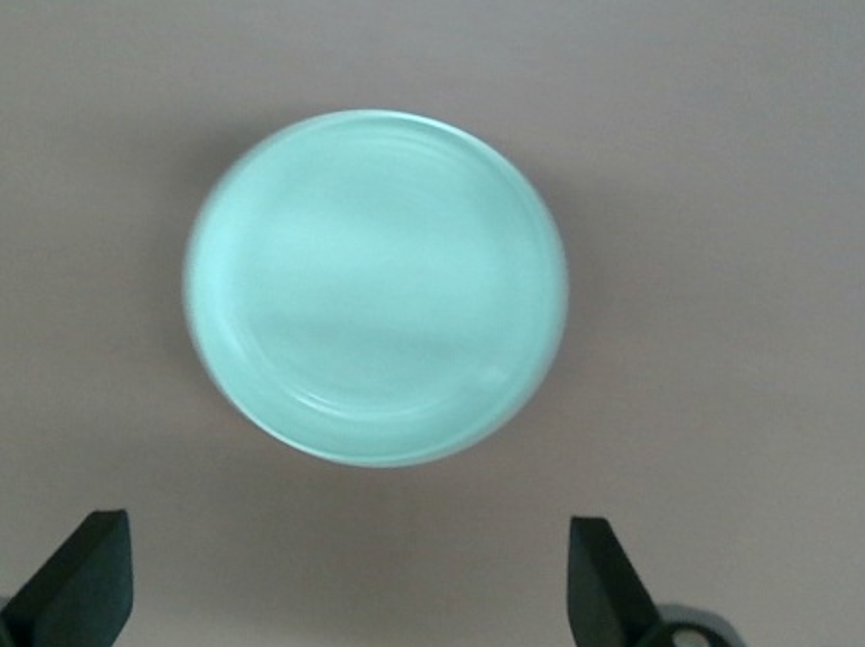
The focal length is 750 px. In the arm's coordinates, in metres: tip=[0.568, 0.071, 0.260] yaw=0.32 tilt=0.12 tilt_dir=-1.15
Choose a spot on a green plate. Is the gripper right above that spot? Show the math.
Green plate: at (376, 289)
Going straight down, the gripper lands at: (374, 259)
Gap right in the picture ≈ 0.000 m
Gap up in the picture ≈ -0.018 m
Picture right, in the arm's axes = (cos(yaw), sin(yaw)) = (cos(0.32), sin(0.32)) = (0.949, 0.315)
Picture up, in the arm's axes = (-sin(yaw), cos(yaw)) = (-0.315, 0.949)
Move = gap right × picture right + gap up × picture up = 0.000 × (0.949, 0.315) + (-0.018) × (-0.315, 0.949) = (0.006, -0.017) m
Target = tip + move = (0.568, 0.071) + (0.006, -0.017) = (0.574, 0.054) m
Distance to move = √(0.006² + (-0.017)²) = 0.018 m
Lined up (within 0.02 m)? 0.018 < 0.02, so yes
